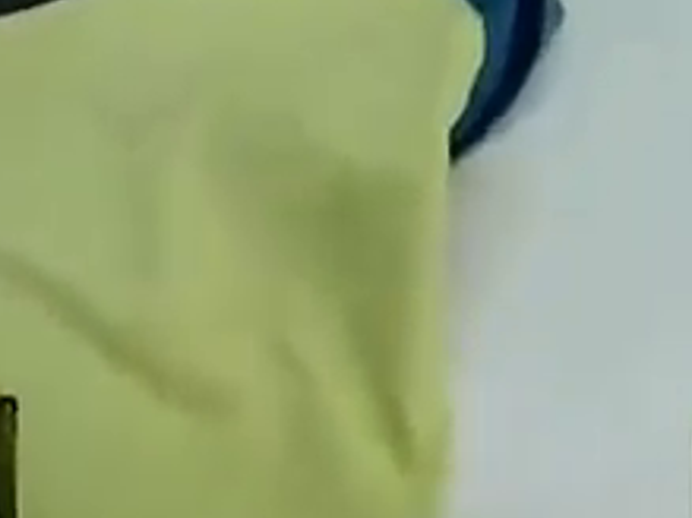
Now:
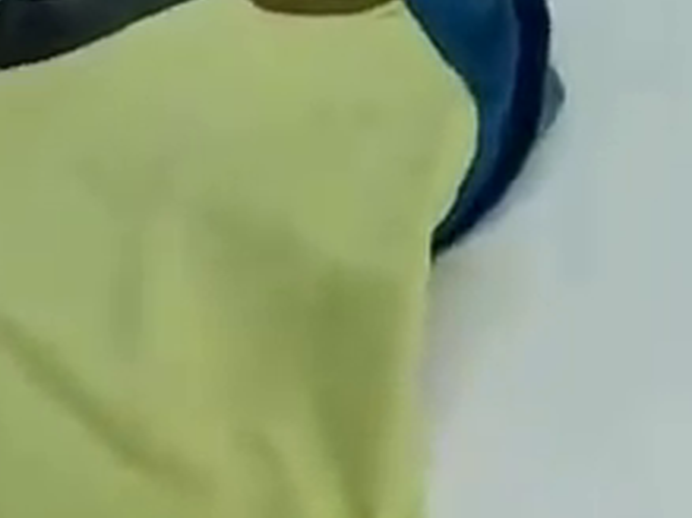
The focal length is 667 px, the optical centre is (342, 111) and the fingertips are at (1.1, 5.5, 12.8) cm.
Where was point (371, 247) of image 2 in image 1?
[388, 152]
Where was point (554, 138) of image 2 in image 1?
[556, 53]
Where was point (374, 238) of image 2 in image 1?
[390, 147]
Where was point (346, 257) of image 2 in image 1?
[363, 164]
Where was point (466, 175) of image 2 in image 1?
[474, 84]
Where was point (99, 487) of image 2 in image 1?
[121, 418]
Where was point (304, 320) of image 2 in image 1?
[324, 229]
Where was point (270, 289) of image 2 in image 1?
[287, 203]
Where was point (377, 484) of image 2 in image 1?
[406, 385]
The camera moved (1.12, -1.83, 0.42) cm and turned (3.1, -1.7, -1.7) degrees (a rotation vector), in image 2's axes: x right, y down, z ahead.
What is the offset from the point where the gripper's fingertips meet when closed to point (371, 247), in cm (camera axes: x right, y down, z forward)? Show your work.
In image 1: (388, 152)
Lens distortion: small
With the camera's turn undone = (388, 152) rotated by (-3.1, 1.7, 1.7) degrees = (406, 190)
Shift in y = 190 - 247 = -57 px
Pixels from centre = 190 - 111 = 79 px
Depth = (focal length × move down - pixels from centre × move ahead) / shift = (667 × (-1.83) - 79 × 0.42) / (-57) = (-1220.61 - 33.18) / (-57) = -1253.79 / (-57) = 22.0 cm
Right of the camera = (x - centre x) × depth / focal length = (371 - 342) × 22.0 / 667 = 1.0 cm
Down from the camera = (y - centre y) × depth / focal length = (247 - 111) × 22.0 / 667 = 4.5 cm
Offset = (right, down, depth) - fingertips = (1.0, 4.5, 22.0) - (1.1, 5.5, 12.8) = (-0.1, -1.0, 9.2) cm
Would the fingertips close on that exact spot? no
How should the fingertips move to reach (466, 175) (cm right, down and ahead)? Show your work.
In image 1: (474, 84)
Lens distortion: small
With the camera's turn undone = (474, 84) rotated by (-3.1, 1.7, 1.7) degrees = (495, 124)
Shift in y = 124 - 175 = -51 px
Pixels from centre = 124 - 111 = 13 px
Depth = (focal length × move down - pixels from centre × move ahead) / shift = (667 × (-1.83) - 13 × 0.42) / (-51) = (-1220.61 - 5.46) / (-51) = -1226.07 / (-51) = 24.0 cm
Right of the camera = (x - centre x) × depth / focal length = (466 - 342) × 24.0 / 667 = 4.5 cm
Down from the camera = (y - centre y) × depth / focal length = (175 - 111) × 24.0 / 667 = 2.3 cm
Offset = (right, down, depth) - fingertips = (4.5, 2.3, 24.0) - (1.1, 5.5, 12.8) = (3.4, -3.2, 11.2) cm
Would the fingertips close on that exact spot? no
